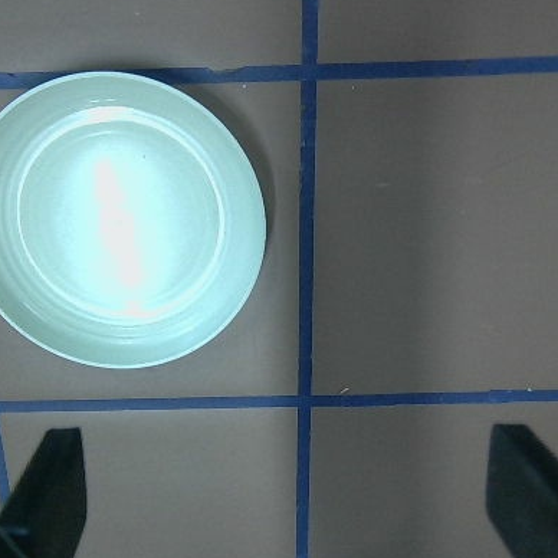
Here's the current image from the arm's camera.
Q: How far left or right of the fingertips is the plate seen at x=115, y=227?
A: left: 3.9 in
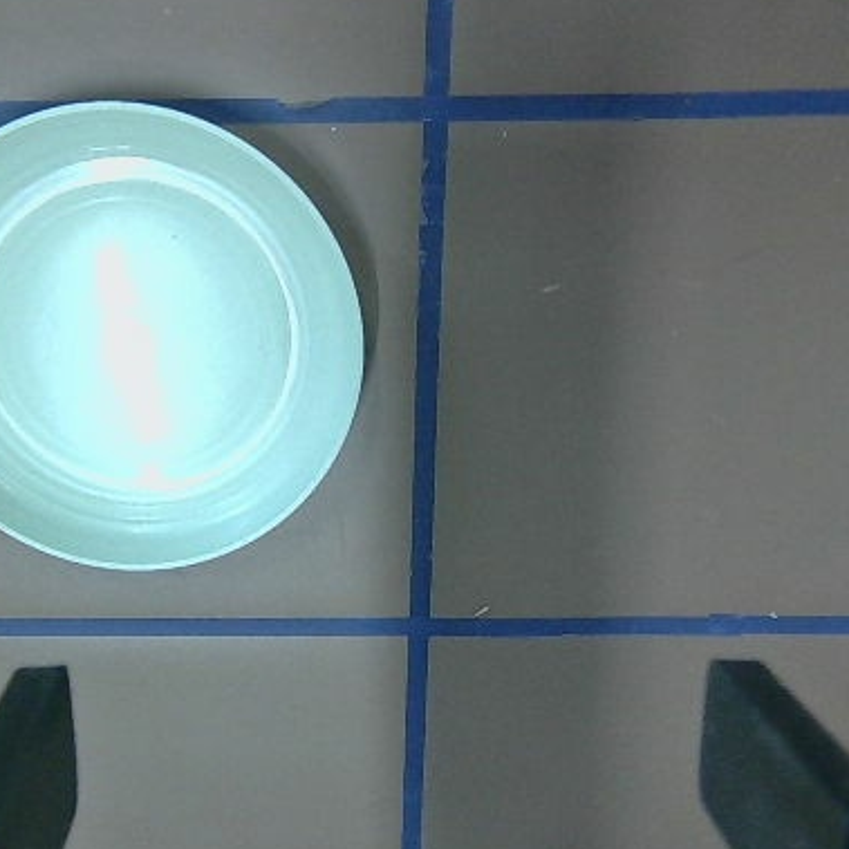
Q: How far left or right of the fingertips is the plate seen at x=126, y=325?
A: left: 3.8 in
